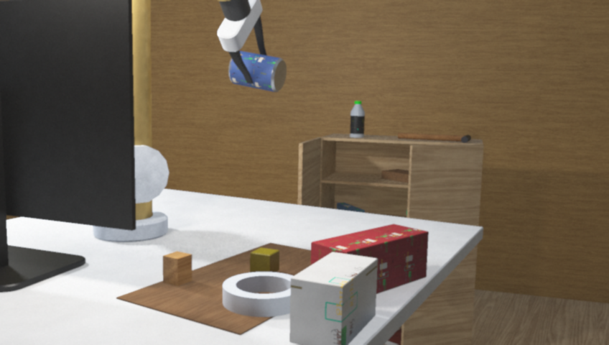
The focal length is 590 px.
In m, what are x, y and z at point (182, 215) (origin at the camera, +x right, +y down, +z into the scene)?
(-0.278, 0.098, 1.331)

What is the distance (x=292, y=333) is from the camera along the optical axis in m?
0.666

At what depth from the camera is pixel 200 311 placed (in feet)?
2.465

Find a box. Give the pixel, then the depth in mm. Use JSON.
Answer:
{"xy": [332, 300], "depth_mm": 640}

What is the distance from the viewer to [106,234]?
3.577ft

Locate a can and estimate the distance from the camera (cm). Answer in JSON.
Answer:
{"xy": [260, 72], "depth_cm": 125.4}

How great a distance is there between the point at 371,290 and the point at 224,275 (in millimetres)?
266

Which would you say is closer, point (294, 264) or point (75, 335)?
point (75, 335)

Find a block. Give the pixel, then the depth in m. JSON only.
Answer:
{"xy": [177, 268], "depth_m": 0.843}

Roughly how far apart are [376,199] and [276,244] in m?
1.633

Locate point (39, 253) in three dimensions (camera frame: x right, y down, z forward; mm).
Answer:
(-439, 134, 971)

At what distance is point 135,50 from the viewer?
107.7 centimetres

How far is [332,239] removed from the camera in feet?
2.749

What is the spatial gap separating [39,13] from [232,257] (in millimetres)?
477

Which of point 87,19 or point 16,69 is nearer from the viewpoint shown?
point 87,19

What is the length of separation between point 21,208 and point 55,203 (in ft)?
0.218

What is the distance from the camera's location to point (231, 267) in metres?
0.945

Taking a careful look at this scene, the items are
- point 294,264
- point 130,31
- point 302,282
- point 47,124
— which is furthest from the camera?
point 294,264

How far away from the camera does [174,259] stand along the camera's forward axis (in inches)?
33.23

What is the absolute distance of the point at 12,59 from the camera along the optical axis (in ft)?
2.804
